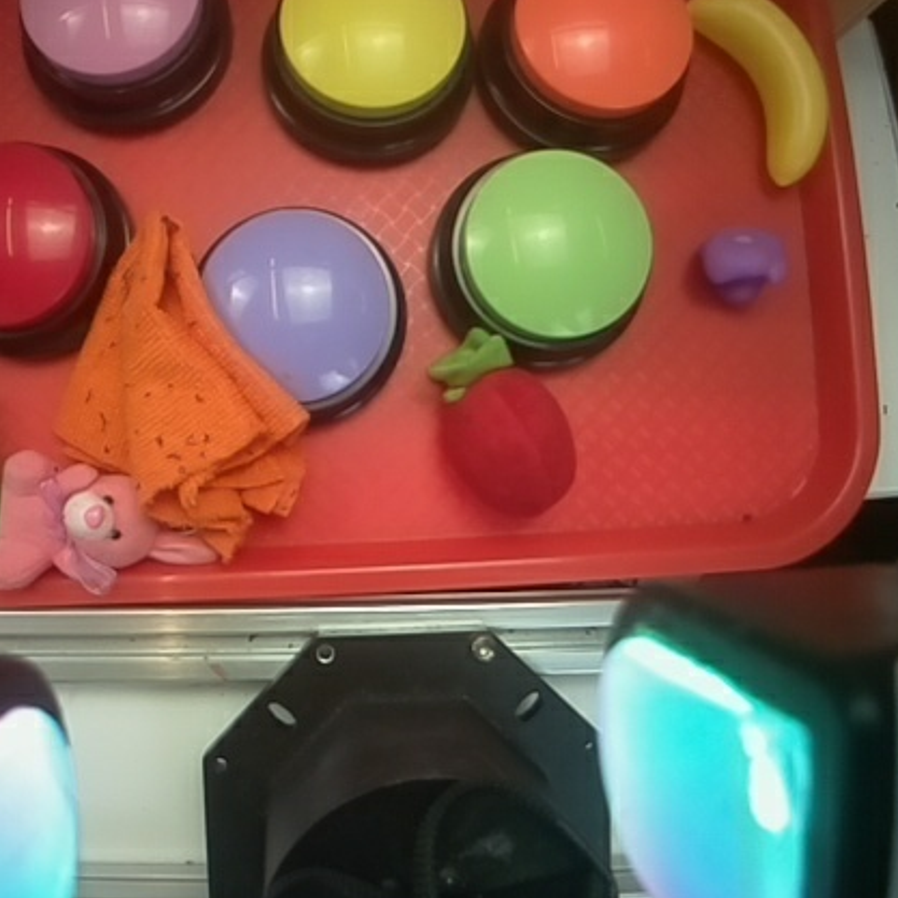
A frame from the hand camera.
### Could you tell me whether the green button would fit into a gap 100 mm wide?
Yes

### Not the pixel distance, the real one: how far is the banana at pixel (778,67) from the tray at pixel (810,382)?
130 mm

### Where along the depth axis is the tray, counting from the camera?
293 mm

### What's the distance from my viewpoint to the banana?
273 mm

